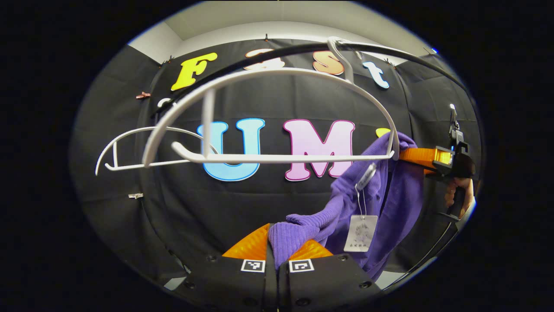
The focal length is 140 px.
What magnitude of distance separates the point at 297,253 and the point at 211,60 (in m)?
1.048

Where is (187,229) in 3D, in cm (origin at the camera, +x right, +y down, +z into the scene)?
(-52.3, 47.9, 58.9)

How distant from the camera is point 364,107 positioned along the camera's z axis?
59.9cm

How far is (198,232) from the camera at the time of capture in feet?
1.928

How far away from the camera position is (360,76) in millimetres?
600

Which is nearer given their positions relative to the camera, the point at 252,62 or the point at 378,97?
the point at 252,62

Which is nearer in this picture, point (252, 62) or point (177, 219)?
point (252, 62)

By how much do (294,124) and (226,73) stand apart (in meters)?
0.446

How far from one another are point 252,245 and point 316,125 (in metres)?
0.601

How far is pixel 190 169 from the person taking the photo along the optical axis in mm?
593

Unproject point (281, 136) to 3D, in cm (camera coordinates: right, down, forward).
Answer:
(2.1, -10.5, 59.7)

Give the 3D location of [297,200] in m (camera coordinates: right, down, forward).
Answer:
(0.092, 0.215, 0.580)

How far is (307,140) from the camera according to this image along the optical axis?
58.6 cm

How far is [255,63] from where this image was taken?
6.06 inches

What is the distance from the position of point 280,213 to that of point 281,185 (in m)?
0.149

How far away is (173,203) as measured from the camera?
59.1 cm

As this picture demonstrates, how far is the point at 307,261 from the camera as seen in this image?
0.212 ft

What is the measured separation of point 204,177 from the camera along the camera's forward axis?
590 millimetres

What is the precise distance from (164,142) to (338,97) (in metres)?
0.991

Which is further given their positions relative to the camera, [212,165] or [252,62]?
[212,165]

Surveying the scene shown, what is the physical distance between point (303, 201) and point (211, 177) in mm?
436
